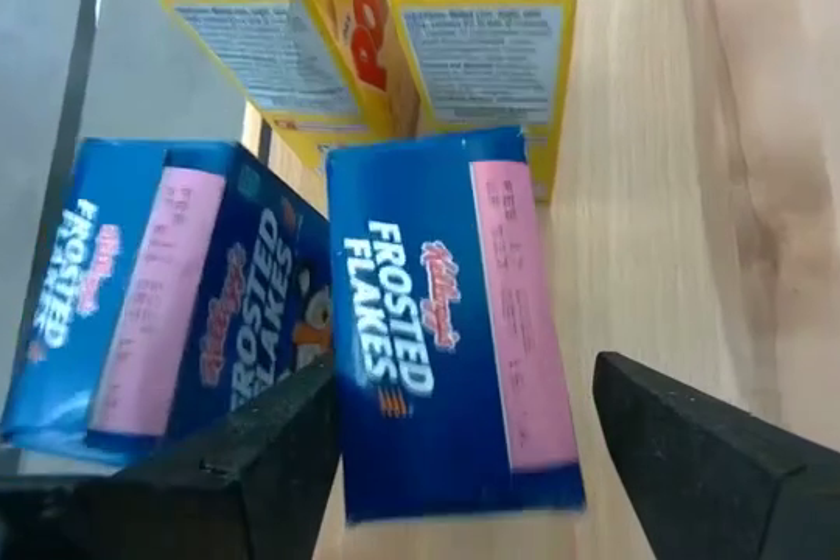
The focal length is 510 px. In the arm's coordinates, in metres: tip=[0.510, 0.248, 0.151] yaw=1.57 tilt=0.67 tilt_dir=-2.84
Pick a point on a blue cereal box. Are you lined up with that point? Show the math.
Blue cereal box: pixel (451, 319)
Where the gripper would land, going straight down: (474, 372)
Offset right in the image: about 0.000 m
Offset up in the image: about 0.006 m
Image right, in the arm's axes = (cos(yaw), sin(yaw)) = (cos(1.57), sin(1.57)) = (0.001, 1.000)
Image up, in the arm's axes = (-sin(yaw), cos(yaw)) = (-1.000, 0.001)
Move = offset right * image right + offset up * image up = 0.000 * (0.001, 1.000) + 0.006 * (-1.000, 0.001) = (-0.006, 0.000) m
Target = tip + move = (0.510, 0.248) + (-0.006, 0.000) = (0.504, 0.248) m
Distance to move = sqrt((-0.006)^2 + 0.000^2) = 0.006 m
Lined up (within 0.02 m)? 0.006 < 0.02, so yes
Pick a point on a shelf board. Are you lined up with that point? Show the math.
Shelf board: pixel (672, 187)
Where the gripper would land, going straight down: (474, 372)
Offset right in the image: about 0.071 m
Offset up in the image: about 0.085 m
Image right, in the arm's axes = (cos(yaw), sin(yaw)) = (cos(1.57), sin(1.57)) = (0.001, 1.000)
Image up, in the arm's axes = (-sin(yaw), cos(yaw)) = (-1.000, 0.001)
Move = offset right * image right + offset up * image up = 0.071 * (0.001, 1.000) + 0.085 * (-1.000, 0.001) = (-0.085, 0.071) m
Target = tip + move = (0.510, 0.248) + (-0.085, 0.071) = (0.425, 0.319) m
Distance to move = sqrt((-0.085)^2 + 0.071^2) = 0.111 m
Lined up (within 0.02 m)? 0.111 >= 0.02, so no
